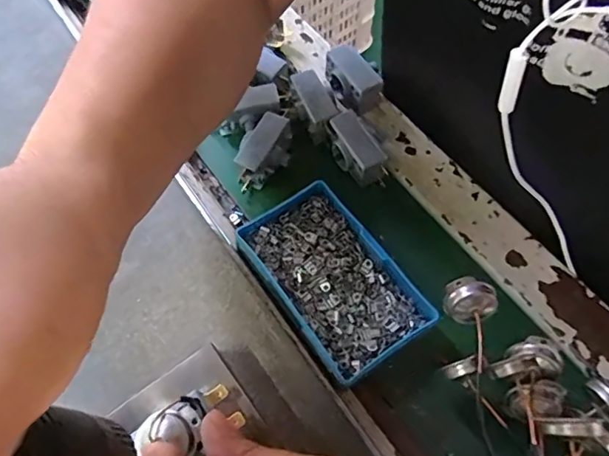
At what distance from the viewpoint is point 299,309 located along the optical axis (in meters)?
0.314

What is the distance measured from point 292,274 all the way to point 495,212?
0.462 ft

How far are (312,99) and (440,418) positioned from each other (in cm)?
22.1

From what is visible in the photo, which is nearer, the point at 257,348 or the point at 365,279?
the point at 257,348

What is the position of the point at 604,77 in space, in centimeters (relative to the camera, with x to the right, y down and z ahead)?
(13.8, -7.0, 24.9)

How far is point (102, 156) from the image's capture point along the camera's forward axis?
13.9cm

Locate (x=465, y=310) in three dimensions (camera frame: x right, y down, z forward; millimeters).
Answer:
(85, 44, 279)

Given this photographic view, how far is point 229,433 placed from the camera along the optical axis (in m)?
0.211

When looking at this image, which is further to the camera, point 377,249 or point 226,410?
point 377,249

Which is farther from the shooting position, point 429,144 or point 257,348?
point 429,144

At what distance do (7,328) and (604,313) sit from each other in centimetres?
32.8

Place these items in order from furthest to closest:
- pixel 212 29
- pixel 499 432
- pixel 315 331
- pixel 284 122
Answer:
pixel 284 122 > pixel 315 331 > pixel 499 432 > pixel 212 29

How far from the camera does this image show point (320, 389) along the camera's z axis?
0.916ft

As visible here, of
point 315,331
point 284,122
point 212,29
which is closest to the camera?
point 212,29

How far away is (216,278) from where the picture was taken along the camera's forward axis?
0.302m

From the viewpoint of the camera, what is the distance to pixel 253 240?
0.328 metres

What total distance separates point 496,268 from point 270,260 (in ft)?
0.465

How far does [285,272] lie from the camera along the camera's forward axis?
32.5cm

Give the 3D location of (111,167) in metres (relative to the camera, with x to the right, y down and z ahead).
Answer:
(-0.054, -0.017, 0.139)

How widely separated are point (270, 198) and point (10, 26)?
26.0 cm

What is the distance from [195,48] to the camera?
0.208m

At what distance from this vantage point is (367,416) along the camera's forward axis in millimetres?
295

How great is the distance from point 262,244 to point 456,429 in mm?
154
